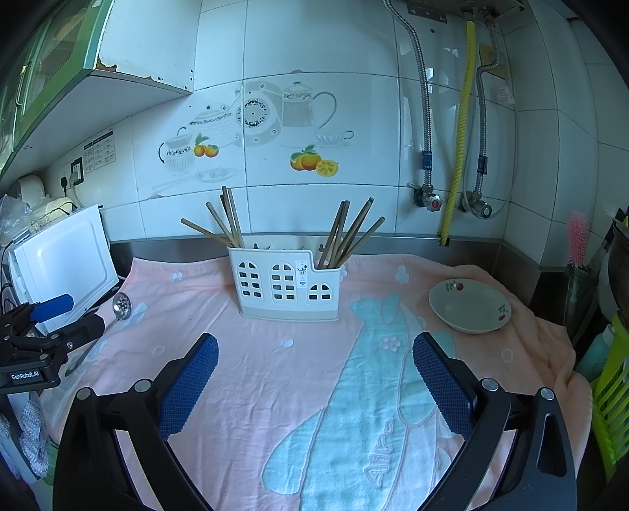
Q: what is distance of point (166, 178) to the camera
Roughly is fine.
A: 49 centimetres
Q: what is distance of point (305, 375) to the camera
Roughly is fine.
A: 33 centimetres
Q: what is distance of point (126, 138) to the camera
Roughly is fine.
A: 43 centimetres
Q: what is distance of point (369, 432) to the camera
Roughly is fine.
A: 24 centimetres
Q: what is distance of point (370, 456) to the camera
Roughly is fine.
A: 21 centimetres
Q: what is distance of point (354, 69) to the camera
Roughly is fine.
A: 37 centimetres
